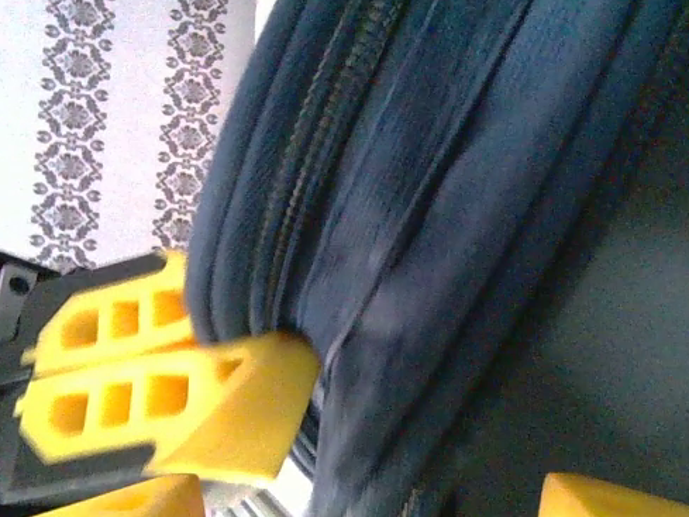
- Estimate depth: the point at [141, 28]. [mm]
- 704 mm
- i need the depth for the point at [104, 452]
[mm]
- 114 mm
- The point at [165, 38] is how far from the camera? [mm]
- 718 mm
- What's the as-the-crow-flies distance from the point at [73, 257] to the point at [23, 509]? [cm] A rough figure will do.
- 60 cm
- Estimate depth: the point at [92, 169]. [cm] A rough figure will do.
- 68 cm
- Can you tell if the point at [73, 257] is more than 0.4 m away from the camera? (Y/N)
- Y
